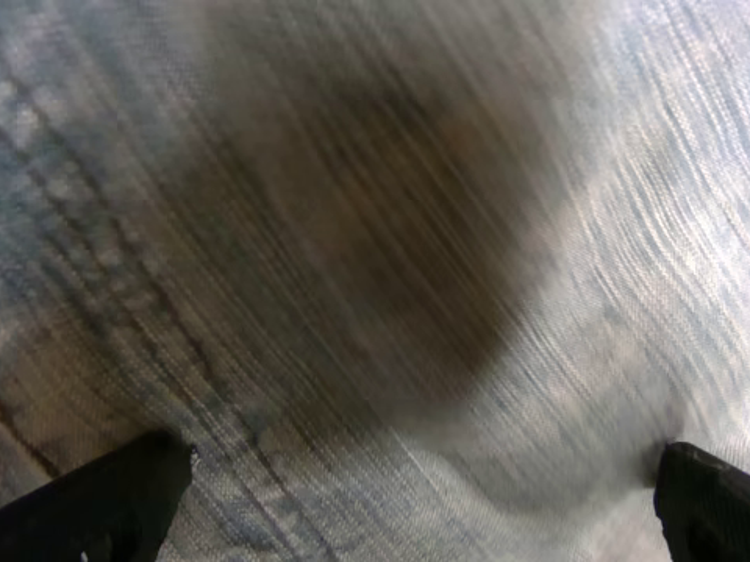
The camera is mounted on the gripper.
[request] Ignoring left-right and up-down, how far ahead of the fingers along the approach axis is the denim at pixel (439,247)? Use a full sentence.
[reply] The along-axis distance from the fingertips to the denim at pixel (439,247) works out to 1.6 cm.
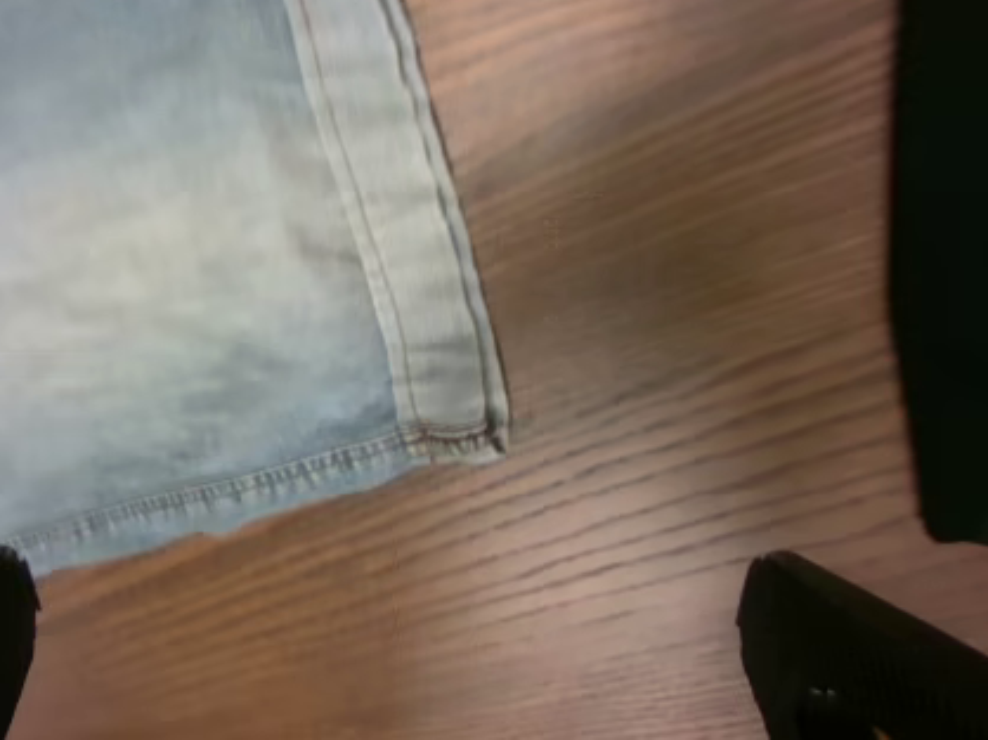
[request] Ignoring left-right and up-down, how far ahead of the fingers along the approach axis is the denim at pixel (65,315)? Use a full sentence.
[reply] The along-axis distance from the fingertips to the denim at pixel (65,315) works out to 20.3 cm.
